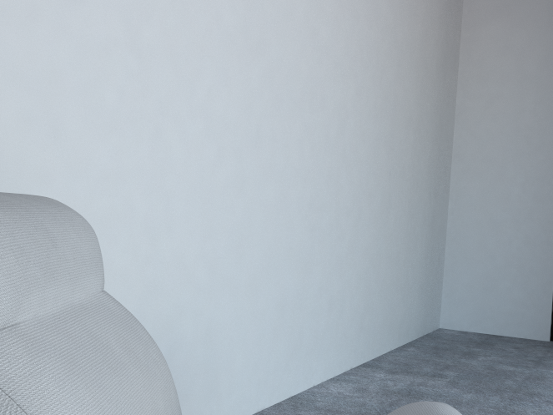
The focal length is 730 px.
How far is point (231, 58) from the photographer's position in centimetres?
240

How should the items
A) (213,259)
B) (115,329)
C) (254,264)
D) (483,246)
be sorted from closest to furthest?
1. (115,329)
2. (213,259)
3. (254,264)
4. (483,246)

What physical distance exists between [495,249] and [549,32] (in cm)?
154

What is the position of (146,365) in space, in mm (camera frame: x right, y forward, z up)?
(-204, 1231, -251)

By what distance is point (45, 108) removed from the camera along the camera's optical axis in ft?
5.68

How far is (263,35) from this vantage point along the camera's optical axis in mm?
2567

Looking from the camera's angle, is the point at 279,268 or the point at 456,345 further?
the point at 456,345

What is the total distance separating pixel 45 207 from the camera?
124cm

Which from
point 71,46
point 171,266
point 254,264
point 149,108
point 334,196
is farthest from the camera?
point 334,196

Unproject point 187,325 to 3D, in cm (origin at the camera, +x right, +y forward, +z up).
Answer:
(-26, 229, -35)

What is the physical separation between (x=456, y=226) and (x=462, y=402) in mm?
2222

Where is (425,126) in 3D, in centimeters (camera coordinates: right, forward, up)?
(91, 443, 50)

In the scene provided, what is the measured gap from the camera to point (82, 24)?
5.94ft

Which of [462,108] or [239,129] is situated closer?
[239,129]

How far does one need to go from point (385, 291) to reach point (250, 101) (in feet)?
5.83

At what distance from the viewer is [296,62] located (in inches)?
110

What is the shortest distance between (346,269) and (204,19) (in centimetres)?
154

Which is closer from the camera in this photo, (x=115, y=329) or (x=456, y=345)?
(x=115, y=329)

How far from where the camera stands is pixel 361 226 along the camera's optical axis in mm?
3549

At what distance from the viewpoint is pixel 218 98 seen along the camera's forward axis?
2.34 metres

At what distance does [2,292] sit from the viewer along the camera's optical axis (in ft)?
3.06

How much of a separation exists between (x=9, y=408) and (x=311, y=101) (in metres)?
2.22

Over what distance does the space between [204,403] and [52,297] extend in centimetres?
141
